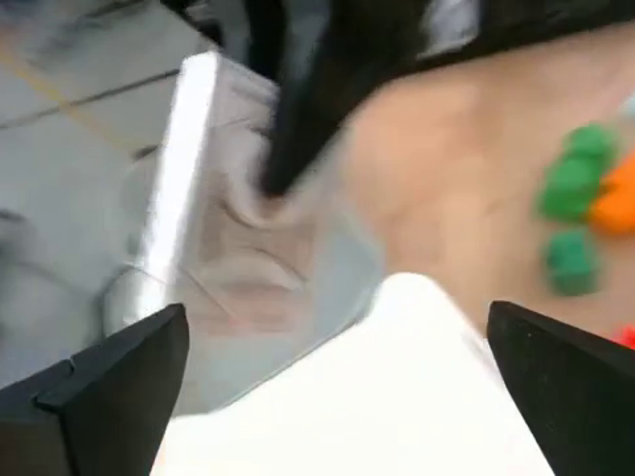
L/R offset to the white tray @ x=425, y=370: Right 5.9 centimetres.
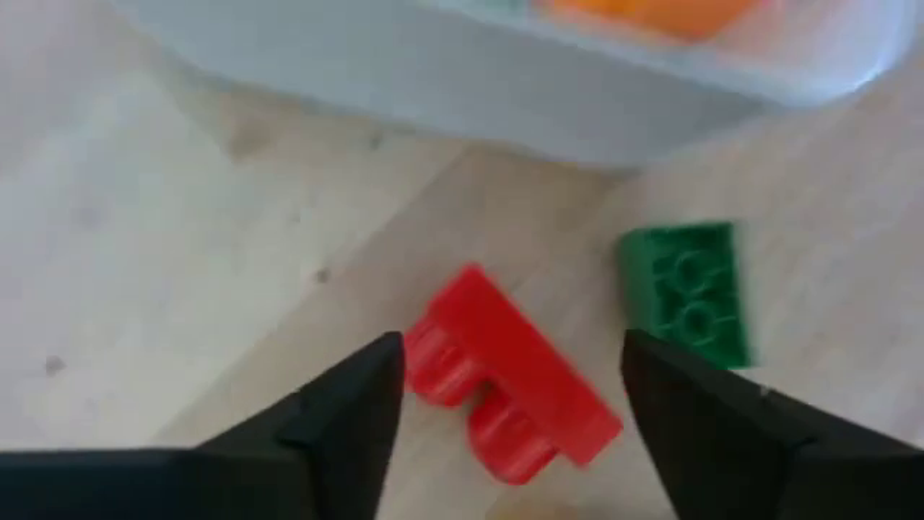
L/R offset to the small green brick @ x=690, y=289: Right 5.9 centimetres.
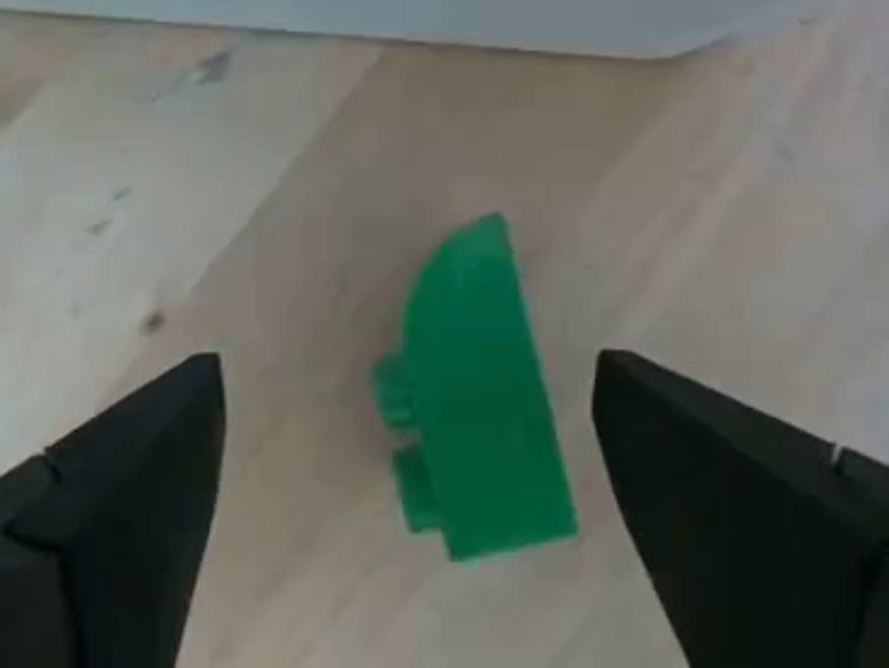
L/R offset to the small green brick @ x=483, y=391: Right 1.2 centimetres.
